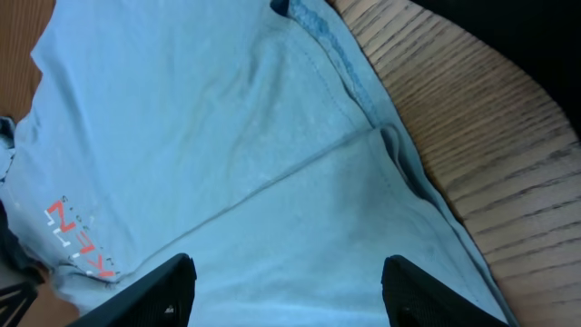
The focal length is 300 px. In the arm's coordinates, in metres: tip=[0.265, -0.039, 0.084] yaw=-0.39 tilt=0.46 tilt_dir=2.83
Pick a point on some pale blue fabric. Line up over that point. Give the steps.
Pale blue fabric: at (212, 135)
Spot straight below the gripper: (360, 158)
Error right in the picture ≈ -0.110 m
Error up in the picture ≈ -0.006 m (measured in the arm's xy plane; from this camera angle, the point appears above the landing spot)
Picture right, in the arm's axes = (cos(yaw), sin(yaw)) = (cos(-0.39), sin(-0.39)) = (0.925, -0.380)
Picture up, in the arm's axes = (-sin(yaw), cos(yaw)) = (0.380, 0.925)
Move = error right · picture right + error up · picture up = -0.110 · (0.925, -0.380) + (-0.006) · (0.380, 0.925) = (-0.104, 0.036) m
New position = tip + move = (0.265, -0.039) + (-0.104, 0.036) = (0.161, -0.003) m
Distance to move = √((-0.104)² + 0.036²) = 0.110 m
Lined up before the move (within 0.02 m)? 0.110 ≥ 0.02, so no
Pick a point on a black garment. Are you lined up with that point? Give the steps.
Black garment: at (529, 28)
Spot straight below the gripper: (360, 158)
Error right in the picture ≈ 0.059 m
Error up in the picture ≈ 0.070 m
Picture right, in the arm's axes = (cos(yaw), sin(yaw)) = (cos(-0.39), sin(-0.39)) = (0.925, -0.380)
Picture up, in the arm's axes = (-sin(yaw), cos(yaw)) = (0.380, 0.925)
Move = error right · picture right + error up · picture up = 0.059 · (0.925, -0.380) + 0.070 · (0.380, 0.925) = (0.081, 0.042) m
New position = tip + move = (0.265, -0.039) + (0.081, 0.042) = (0.346, 0.003) m
Distance to move = √(0.081² + 0.042²) = 0.091 m
Lined up (within 0.02 m)? 0.091 ≥ 0.02, so no
